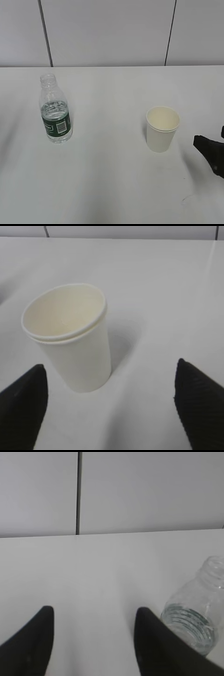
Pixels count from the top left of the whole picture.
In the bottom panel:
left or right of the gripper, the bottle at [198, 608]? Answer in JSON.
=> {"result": "right"}
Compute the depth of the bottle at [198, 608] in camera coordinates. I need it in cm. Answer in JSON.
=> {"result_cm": 21}
